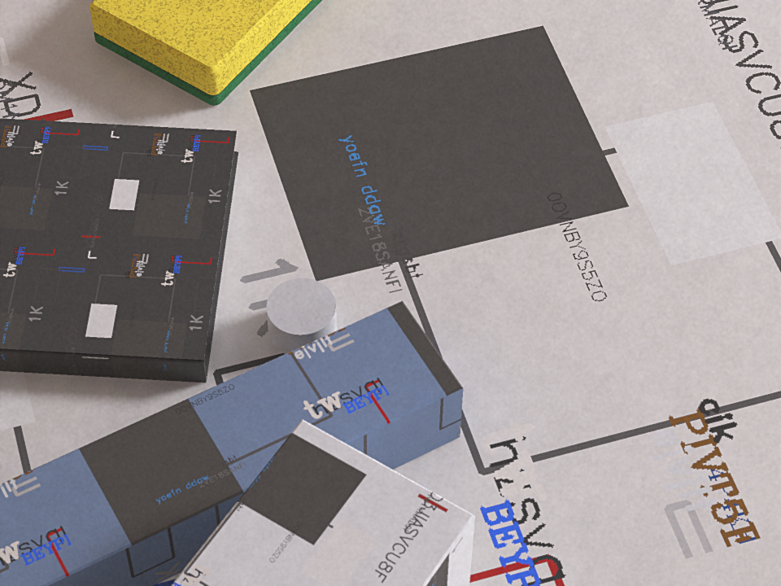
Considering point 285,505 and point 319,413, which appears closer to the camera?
point 285,505

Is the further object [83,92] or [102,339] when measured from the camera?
[83,92]

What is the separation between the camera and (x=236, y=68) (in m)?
0.88

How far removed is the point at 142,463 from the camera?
2.407ft

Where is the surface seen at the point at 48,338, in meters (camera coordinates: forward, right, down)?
(0.793, -0.137, 0.018)

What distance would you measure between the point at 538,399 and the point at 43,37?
29.4 cm

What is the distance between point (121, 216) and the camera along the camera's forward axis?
829 mm

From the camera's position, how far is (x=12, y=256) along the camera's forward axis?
2.679 feet

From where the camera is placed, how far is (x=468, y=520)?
0.68 meters

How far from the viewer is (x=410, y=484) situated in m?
0.69

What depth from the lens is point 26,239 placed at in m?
0.82

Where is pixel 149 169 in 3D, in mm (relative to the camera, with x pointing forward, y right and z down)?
(844, -103, -53)

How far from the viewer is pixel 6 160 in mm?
847

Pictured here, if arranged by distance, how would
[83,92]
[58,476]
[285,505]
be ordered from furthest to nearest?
[83,92] → [58,476] → [285,505]

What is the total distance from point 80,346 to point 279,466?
0.14m

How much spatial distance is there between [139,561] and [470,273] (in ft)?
0.64

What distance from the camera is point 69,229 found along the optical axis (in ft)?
2.71

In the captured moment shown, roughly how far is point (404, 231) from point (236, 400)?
13.3 cm

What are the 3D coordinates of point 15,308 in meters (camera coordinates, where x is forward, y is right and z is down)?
(0.801, -0.152, 0.006)

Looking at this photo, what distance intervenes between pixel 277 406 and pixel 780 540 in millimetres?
200

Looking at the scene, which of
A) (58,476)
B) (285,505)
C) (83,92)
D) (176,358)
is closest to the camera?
(285,505)

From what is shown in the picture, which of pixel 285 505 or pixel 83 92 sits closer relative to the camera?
pixel 285 505

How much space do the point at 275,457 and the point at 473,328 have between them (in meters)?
0.15
